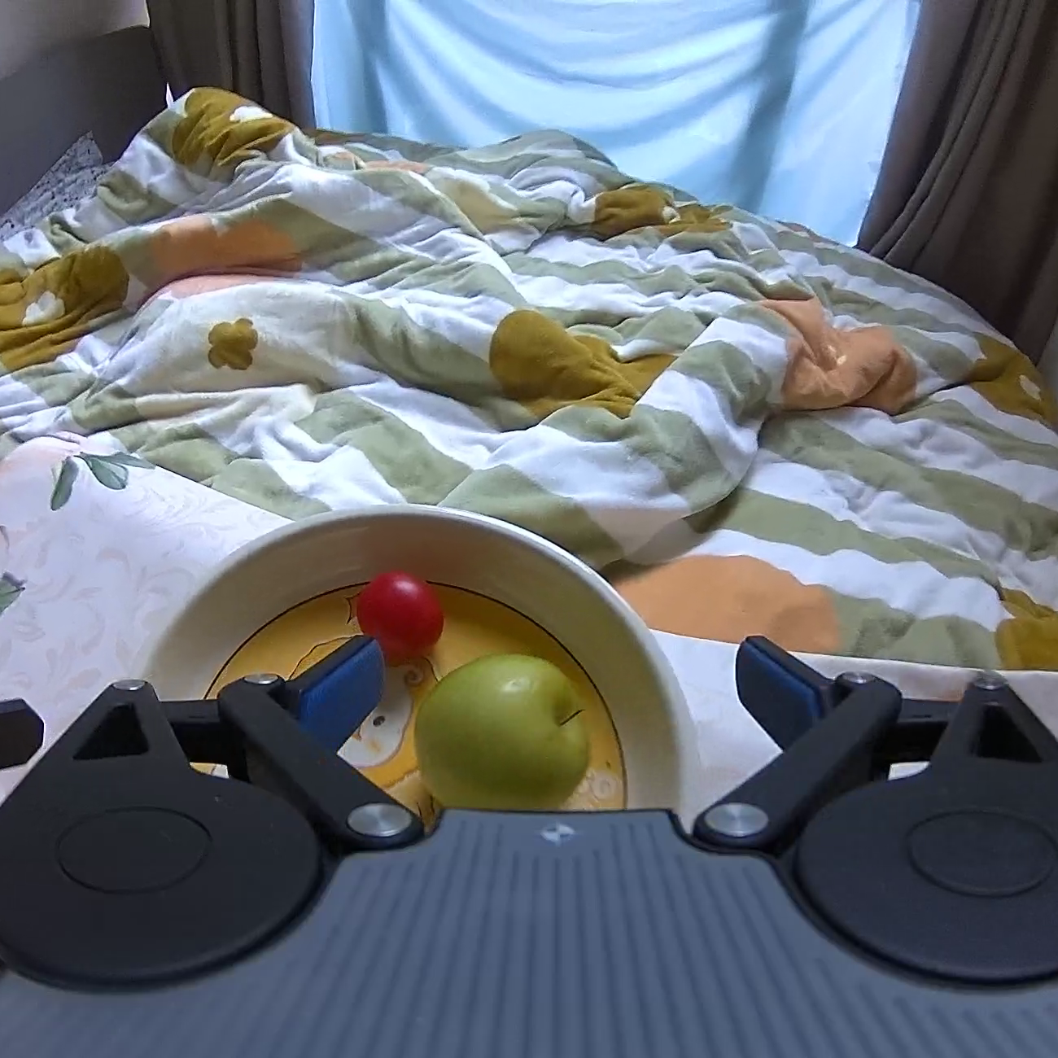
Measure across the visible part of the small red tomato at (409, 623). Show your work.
True span: about 3.2 cm
Edge pixels: (372, 581), (432, 649)
Span in pixels = sqrt((432 - 372)^2 + (649 - 581)^2) = 91 px
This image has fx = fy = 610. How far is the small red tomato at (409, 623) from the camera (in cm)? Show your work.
Distance = focal length * true span / span in pixels = 610 * 3.2 / 91 = 21.5 cm
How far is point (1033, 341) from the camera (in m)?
0.890
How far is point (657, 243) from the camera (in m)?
0.824
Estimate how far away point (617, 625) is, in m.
0.204
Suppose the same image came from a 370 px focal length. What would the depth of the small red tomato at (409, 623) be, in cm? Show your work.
Distance = focal length * true span / span in pixels = 370 * 3.2 / 91 = 13.0 cm
